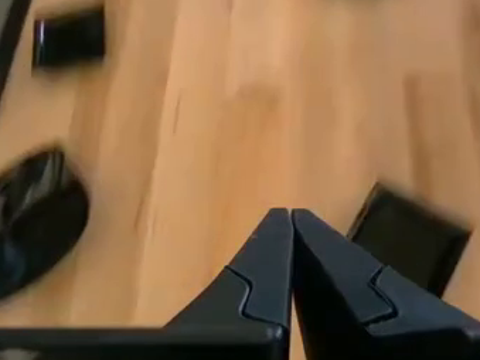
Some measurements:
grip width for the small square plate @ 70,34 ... 6 cm
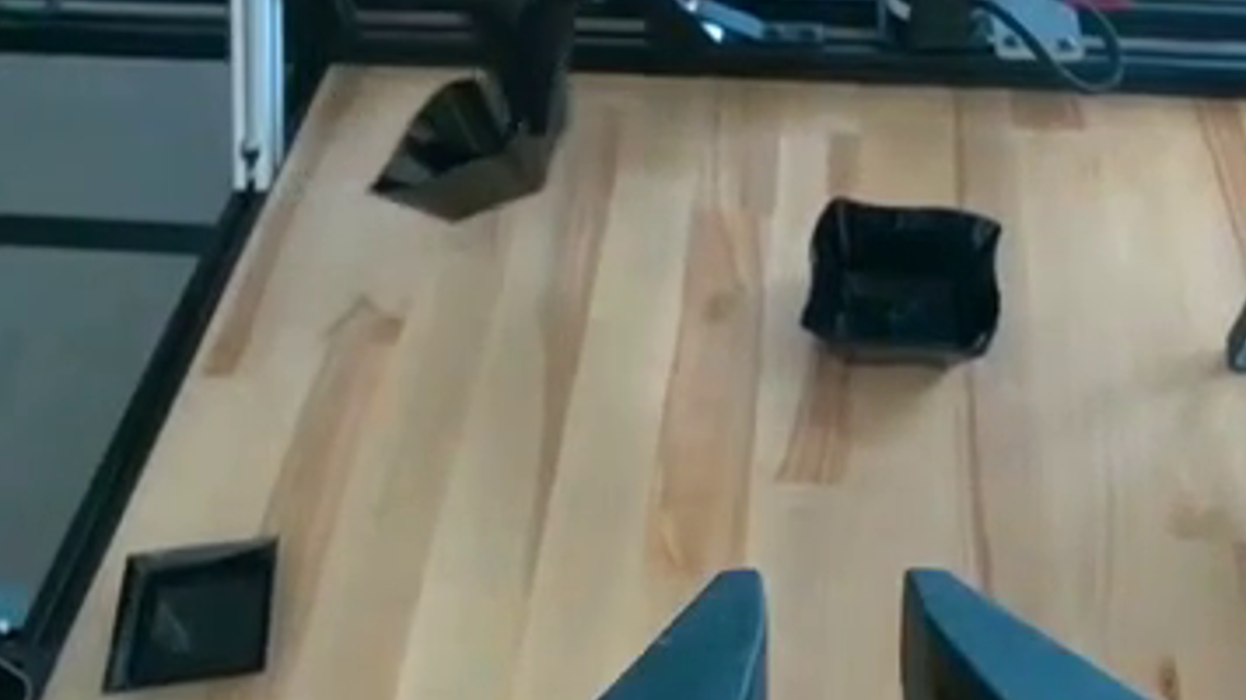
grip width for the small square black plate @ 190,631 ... 6 cm
